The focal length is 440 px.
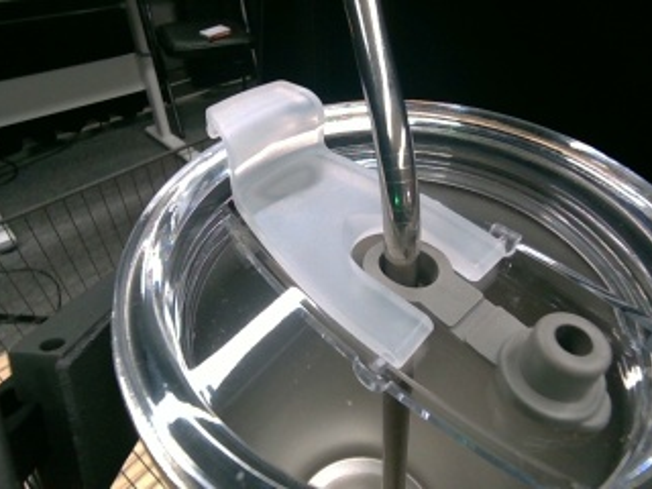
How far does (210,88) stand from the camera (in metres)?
2.463

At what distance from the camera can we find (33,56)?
1.644 meters

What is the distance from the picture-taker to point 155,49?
187.4cm

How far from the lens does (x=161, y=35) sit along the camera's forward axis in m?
1.928

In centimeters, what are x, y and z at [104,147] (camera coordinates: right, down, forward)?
(-96.9, -42.7, 201.4)

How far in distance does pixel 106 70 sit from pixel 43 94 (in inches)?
9.66

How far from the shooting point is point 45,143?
6.661 ft

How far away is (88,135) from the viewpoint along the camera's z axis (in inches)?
82.82

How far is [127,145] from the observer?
6.643ft

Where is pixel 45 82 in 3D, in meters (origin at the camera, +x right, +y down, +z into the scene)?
(-1.024, -0.595, 1.689)

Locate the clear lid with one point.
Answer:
[455,306]

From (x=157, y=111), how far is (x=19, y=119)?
0.496 meters

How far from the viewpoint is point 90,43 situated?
1.746 meters

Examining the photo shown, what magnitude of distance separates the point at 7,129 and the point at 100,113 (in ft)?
1.279

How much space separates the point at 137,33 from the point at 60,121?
0.598 meters
